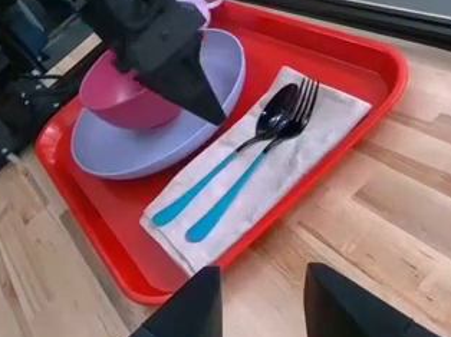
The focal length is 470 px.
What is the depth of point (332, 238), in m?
0.391
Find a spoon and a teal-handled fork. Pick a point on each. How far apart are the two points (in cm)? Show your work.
Spoon: at (273, 118), depth ≈ 48.6 cm
Teal-handled fork: at (200, 230), depth ≈ 44.5 cm
Difference across the image ≈ 13.6 cm
Depth difference = 48.6 − 44.5 = 4.1 cm
Straight-line distance = √(difference across the image² + depth difference²) = √(13.6² + 4.1²) = 14.2 cm
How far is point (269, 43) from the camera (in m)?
0.592
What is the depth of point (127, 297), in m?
0.456
